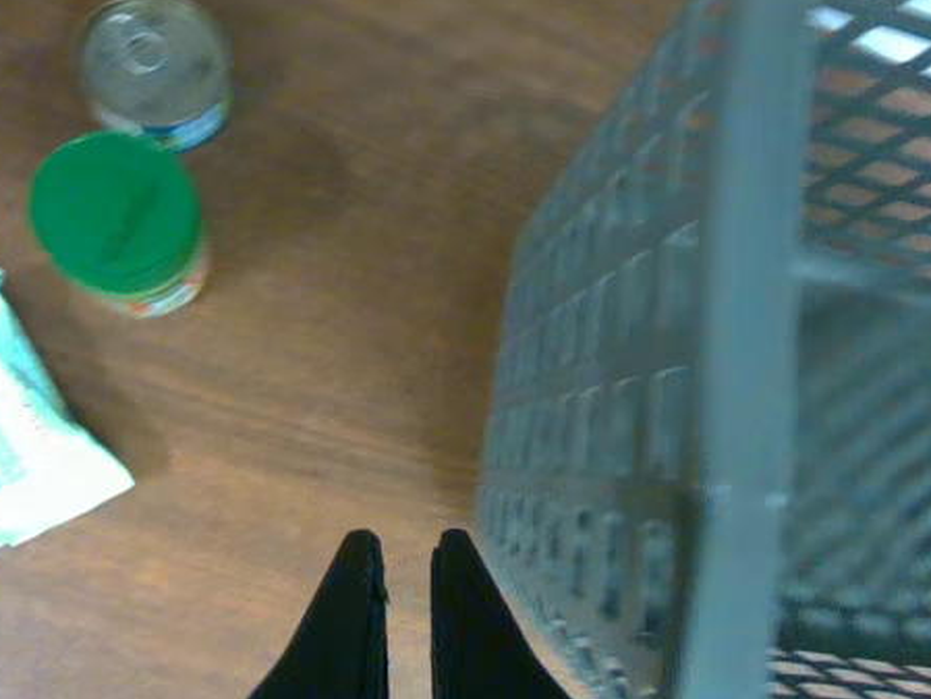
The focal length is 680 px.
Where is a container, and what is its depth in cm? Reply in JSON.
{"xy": [117, 216], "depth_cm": 28.1}
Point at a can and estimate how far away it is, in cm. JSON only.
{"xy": [154, 50], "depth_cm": 34.6}
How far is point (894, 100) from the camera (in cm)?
26.8
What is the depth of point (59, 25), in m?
0.37
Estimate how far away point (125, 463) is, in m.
0.34
